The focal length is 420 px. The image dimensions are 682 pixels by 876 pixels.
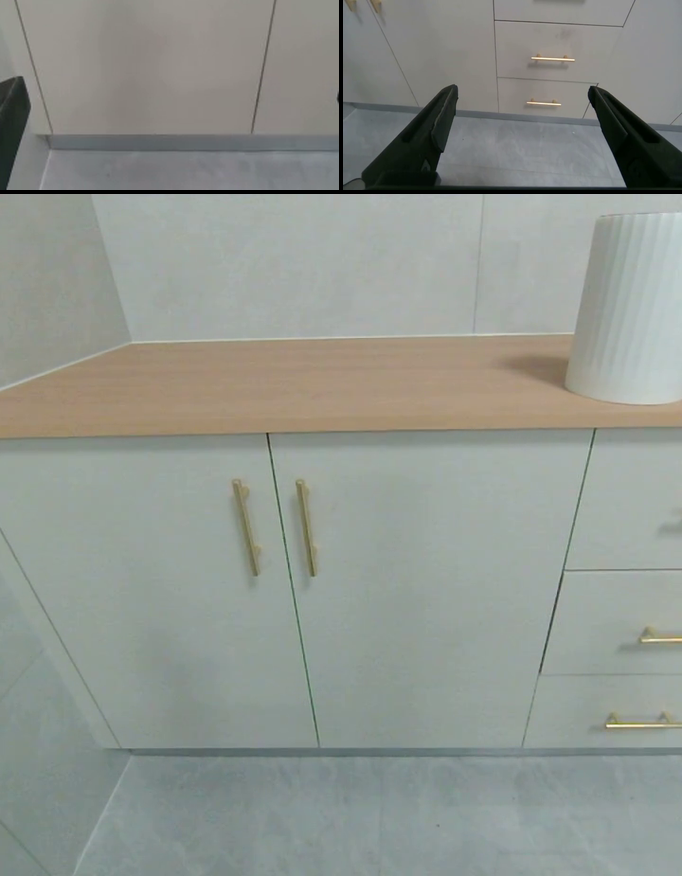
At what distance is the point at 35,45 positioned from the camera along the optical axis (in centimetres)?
70.1

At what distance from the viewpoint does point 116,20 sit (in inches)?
26.53

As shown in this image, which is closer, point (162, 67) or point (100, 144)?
point (162, 67)

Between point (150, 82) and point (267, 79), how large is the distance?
0.685 feet

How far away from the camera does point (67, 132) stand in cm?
84.2

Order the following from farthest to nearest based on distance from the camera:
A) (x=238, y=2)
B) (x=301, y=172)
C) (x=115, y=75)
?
(x=301, y=172), (x=115, y=75), (x=238, y=2)

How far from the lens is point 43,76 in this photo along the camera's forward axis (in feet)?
2.45

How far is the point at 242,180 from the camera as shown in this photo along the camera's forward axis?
0.91 meters

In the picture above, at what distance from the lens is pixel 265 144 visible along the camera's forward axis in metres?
0.96

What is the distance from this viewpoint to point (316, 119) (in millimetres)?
834

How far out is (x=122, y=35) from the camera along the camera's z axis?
2.278 ft

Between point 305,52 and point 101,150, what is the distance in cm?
49.1

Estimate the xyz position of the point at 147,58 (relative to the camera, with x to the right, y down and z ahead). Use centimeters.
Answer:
(-3.7, -6.2, 72.6)

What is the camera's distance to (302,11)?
673 mm

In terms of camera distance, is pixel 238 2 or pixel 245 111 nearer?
pixel 238 2

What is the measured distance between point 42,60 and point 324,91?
51.1 cm

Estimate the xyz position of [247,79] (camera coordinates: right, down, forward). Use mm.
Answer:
(139, -28, 762)

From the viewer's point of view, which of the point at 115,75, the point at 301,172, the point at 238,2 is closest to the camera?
the point at 238,2

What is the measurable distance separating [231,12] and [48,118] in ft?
1.32

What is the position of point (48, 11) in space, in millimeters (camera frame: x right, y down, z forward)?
(-190, -132, 660)

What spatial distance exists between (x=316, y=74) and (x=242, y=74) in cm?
13.1

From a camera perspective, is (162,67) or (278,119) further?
(278,119)

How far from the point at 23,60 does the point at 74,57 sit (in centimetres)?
8.8
